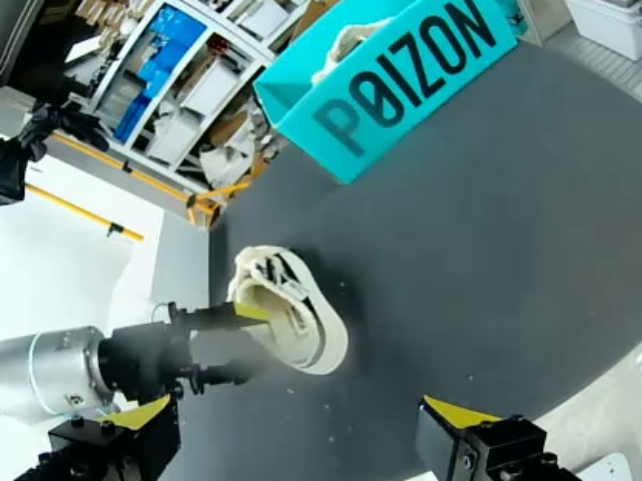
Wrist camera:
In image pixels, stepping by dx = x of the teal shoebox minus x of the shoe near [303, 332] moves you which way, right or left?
right
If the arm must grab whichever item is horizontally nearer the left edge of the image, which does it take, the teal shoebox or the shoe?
the shoe
